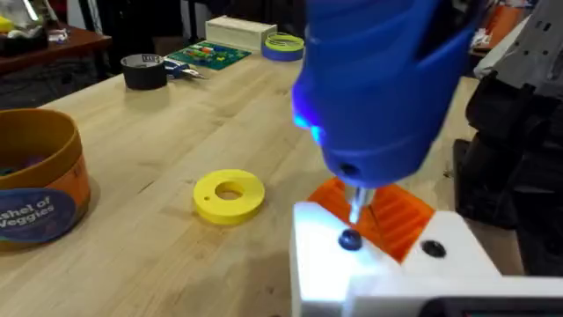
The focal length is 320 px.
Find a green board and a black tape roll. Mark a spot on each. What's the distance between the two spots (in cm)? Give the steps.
Green board: pixel (209, 55), depth ~ 85.1 cm
Black tape roll: pixel (144, 71), depth ~ 64.7 cm
Difference across the image ~ 13.2 cm
Depth difference = 85.1 - 64.7 = 20.4 cm
Total distance = sqrt(difference across the image**2 + depth difference**2) = sqrt(13.2**2 + 20.4**2) = 24.3 cm
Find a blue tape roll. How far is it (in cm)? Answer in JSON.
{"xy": [282, 55], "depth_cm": 85.7}
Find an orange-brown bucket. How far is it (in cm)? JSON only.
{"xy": [36, 180], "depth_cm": 29.3}
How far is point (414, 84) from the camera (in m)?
0.083
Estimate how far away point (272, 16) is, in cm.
138.8
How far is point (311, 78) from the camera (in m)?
0.093
